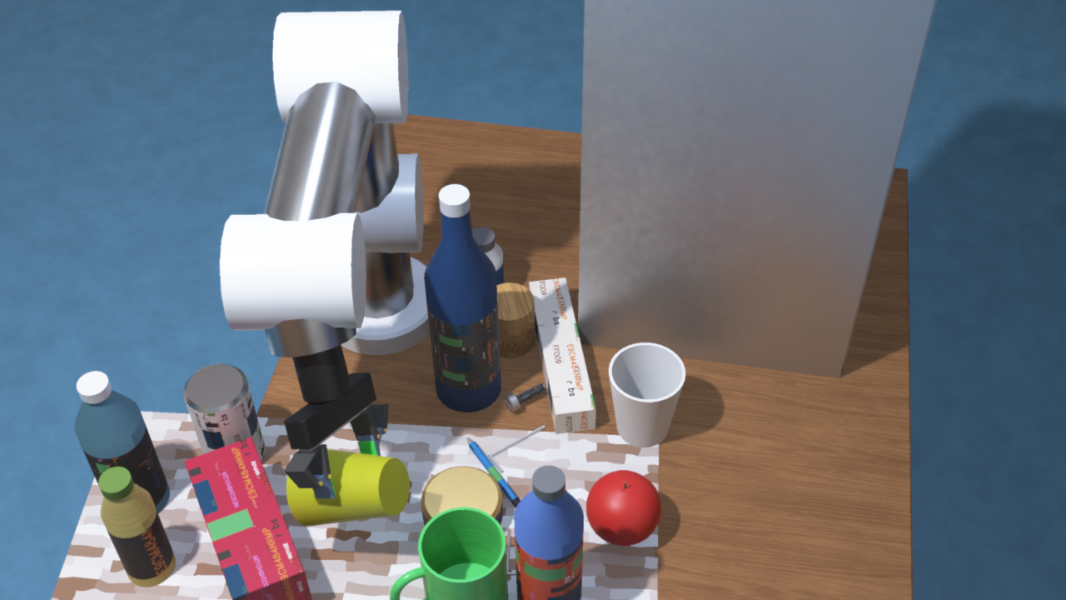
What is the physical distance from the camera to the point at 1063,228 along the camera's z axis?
8.973ft

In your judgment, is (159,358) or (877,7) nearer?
(877,7)

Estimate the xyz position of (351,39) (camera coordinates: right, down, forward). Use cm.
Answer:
(-17.3, -24.8, 125.6)

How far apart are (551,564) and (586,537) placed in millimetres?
157

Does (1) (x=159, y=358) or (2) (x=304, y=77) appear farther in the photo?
(1) (x=159, y=358)

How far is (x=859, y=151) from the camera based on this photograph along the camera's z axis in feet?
4.18

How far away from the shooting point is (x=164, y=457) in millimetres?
1457

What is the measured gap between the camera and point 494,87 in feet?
10.07

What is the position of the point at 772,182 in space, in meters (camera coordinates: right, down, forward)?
(0.240, -0.118, 1.324)

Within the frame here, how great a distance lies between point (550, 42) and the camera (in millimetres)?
3187

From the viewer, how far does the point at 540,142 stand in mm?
1808

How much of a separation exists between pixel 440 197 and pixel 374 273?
0.740 feet

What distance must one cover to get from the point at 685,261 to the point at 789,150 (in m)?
0.19

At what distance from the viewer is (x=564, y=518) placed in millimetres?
1201

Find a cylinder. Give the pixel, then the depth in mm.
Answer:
(515, 320), 1500 mm

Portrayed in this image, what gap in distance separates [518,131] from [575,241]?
229mm

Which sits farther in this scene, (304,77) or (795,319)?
(795,319)

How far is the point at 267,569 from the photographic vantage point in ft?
4.19
